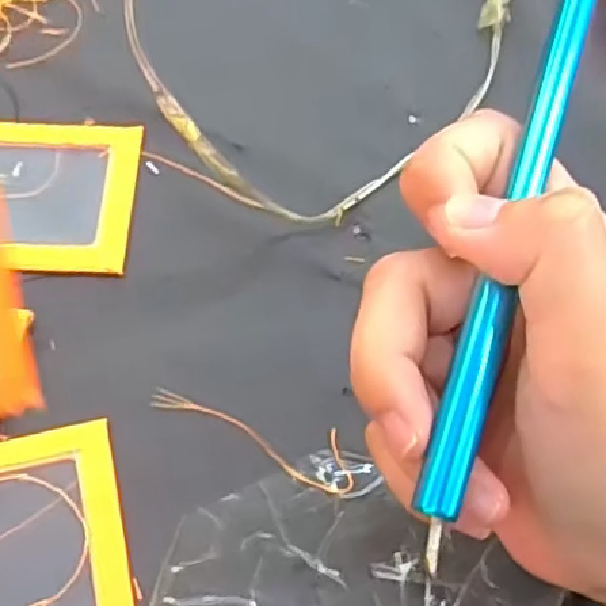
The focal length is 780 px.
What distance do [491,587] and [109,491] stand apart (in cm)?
12.3

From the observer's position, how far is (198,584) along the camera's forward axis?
23.0 centimetres

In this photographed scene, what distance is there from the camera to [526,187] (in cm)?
17.7

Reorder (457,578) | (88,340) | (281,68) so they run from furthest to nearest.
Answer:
(281,68), (88,340), (457,578)

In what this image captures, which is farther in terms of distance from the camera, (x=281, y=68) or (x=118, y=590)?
(x=281, y=68)

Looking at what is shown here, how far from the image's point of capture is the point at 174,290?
0.924ft

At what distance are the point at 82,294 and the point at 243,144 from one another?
0.087m

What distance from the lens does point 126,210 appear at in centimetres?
29.9

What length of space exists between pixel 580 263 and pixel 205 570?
147mm

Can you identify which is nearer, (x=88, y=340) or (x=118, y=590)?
(x=118, y=590)

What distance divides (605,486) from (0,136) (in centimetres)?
25.8

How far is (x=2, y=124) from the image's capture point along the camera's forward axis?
32.0cm

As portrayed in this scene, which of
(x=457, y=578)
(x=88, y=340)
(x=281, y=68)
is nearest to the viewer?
(x=457, y=578)

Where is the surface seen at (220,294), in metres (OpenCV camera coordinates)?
(-0.029, -0.002, 0.279)

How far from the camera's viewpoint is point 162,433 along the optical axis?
0.843 feet

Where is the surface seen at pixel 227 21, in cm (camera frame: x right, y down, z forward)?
(-3.1, -11.5, 35.1)

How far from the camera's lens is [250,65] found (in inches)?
13.42

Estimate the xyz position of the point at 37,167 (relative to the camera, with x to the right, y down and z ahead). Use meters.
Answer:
(-0.098, -0.048, 0.309)

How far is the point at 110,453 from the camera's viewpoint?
9.91 inches

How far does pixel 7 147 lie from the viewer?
0.313 metres

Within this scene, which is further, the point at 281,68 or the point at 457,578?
the point at 281,68

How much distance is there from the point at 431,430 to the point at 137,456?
122 millimetres
